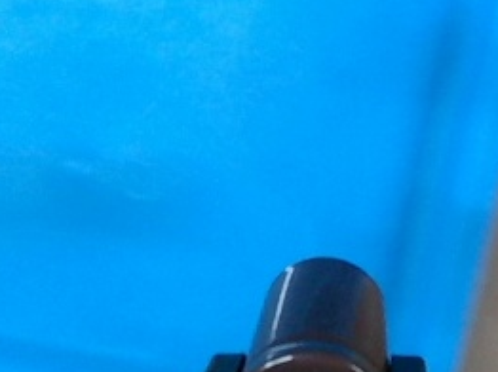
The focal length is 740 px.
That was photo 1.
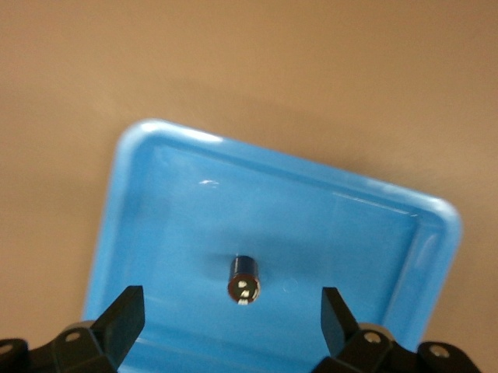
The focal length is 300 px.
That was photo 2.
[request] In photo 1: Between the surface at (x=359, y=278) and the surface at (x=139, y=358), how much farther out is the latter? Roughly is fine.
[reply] Around 0.16 m, I think.
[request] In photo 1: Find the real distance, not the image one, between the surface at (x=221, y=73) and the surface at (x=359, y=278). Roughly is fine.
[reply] About 0.14 m, straight-line.
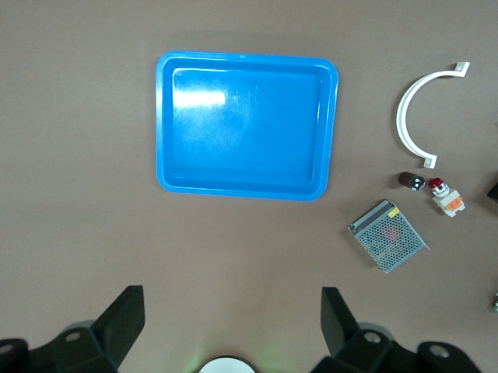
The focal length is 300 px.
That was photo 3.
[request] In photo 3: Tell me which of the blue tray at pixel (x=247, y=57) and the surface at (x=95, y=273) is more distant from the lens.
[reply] The surface at (x=95, y=273), by depth.
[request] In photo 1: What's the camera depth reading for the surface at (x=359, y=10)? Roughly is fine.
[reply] 0.28 m from the camera.
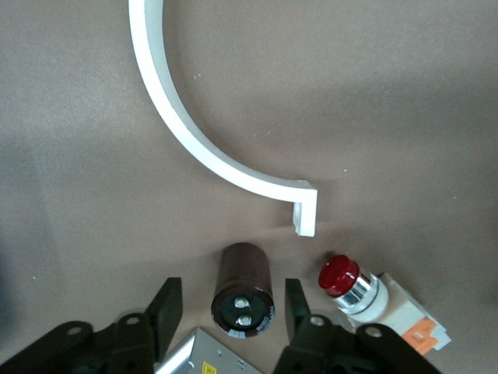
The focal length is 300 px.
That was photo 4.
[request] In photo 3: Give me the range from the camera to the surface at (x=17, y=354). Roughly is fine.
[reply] The camera is 0.10 m from the surface at (x=17, y=354).
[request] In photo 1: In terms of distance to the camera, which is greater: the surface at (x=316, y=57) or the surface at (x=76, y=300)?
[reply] My answer is the surface at (x=76, y=300).
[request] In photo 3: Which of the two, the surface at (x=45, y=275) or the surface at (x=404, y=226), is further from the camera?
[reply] The surface at (x=45, y=275) is more distant.
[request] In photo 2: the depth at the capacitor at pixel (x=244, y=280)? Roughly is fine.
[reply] I'd estimate 0.27 m.
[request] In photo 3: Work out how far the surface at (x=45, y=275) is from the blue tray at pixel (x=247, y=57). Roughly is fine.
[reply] Somewhere around 0.65 m.
